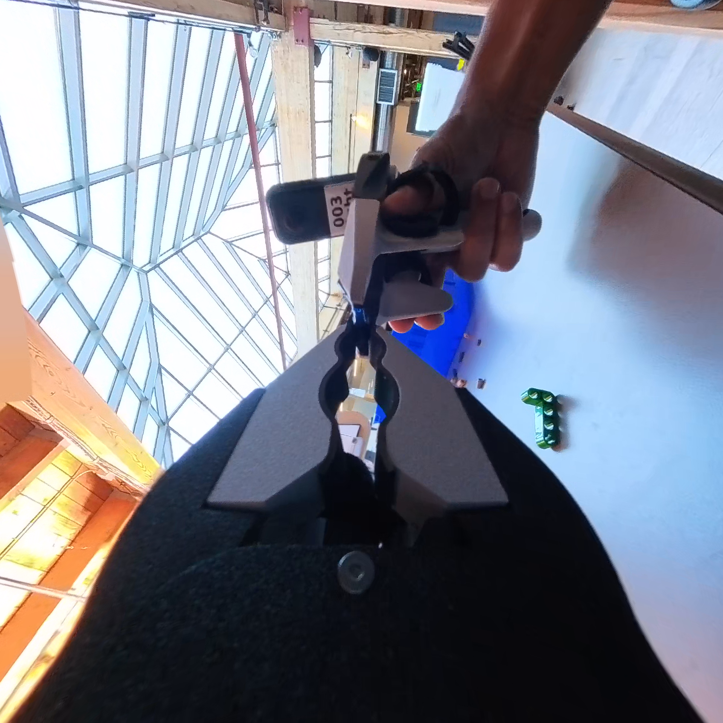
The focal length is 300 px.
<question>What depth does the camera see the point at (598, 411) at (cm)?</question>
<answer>about 13.3 cm</answer>
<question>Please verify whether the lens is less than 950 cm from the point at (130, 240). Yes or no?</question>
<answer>yes</answer>
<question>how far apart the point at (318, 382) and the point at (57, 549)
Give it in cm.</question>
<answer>about 425.0 cm</answer>
